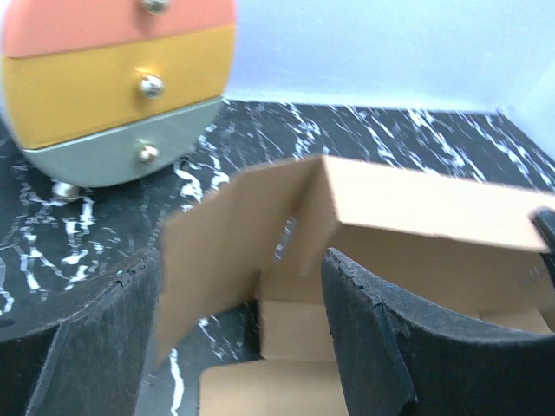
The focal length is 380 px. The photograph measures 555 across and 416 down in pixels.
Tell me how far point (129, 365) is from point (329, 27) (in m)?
0.599

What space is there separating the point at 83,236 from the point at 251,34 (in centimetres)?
38.4

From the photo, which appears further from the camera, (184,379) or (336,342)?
(184,379)

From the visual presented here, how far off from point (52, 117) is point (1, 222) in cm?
13.7

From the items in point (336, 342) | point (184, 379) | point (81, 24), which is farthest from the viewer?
point (184, 379)

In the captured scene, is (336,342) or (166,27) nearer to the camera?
(336,342)

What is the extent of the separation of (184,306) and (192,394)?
76mm

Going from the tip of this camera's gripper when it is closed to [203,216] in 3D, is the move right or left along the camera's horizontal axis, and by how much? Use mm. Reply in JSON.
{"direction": "left", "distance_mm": 28}

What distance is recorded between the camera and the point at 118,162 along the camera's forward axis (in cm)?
36.5

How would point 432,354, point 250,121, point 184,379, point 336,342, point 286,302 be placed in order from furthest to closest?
point 250,121
point 286,302
point 184,379
point 336,342
point 432,354

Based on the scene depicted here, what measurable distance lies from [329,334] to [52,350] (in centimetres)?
33.0

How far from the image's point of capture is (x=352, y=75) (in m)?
0.674

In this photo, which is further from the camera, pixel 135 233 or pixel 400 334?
pixel 135 233

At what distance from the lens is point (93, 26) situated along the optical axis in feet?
0.869

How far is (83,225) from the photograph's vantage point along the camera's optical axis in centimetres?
36.7

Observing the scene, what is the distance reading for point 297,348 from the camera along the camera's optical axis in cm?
34.7

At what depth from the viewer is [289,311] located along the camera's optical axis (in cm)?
37.1

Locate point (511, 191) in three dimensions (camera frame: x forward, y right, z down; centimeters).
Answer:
(28.1, 16.6, -1.1)

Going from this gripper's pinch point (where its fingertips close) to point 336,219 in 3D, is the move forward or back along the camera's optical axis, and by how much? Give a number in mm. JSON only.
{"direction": "forward", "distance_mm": 69}

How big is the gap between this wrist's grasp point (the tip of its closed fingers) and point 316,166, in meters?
0.119

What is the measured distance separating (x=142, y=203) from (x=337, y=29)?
415 millimetres

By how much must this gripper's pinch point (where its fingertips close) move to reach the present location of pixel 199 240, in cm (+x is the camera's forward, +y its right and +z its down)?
(8.2, -3.4, 0.1)

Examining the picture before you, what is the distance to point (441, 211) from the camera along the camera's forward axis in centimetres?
24.4

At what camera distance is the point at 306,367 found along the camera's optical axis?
338 mm

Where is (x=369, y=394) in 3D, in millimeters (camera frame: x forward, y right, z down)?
(95, 23, 47)

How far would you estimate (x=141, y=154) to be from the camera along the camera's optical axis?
14.71 inches

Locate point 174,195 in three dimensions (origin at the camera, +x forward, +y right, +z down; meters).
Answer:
(0.429, -0.120, -0.015)
